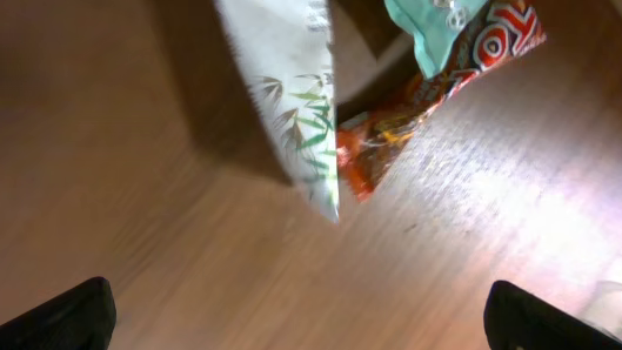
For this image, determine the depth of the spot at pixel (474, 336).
Approximately 0.352 m.

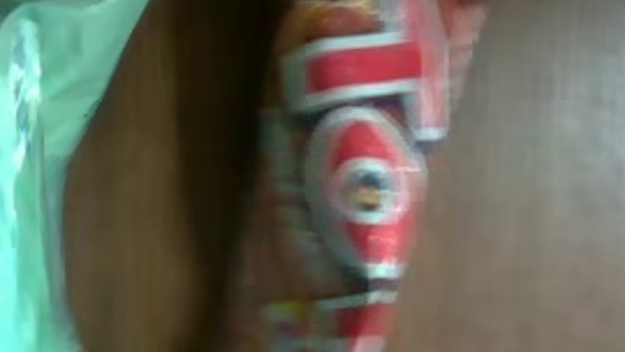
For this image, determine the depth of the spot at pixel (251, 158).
Approximately 0.180 m.

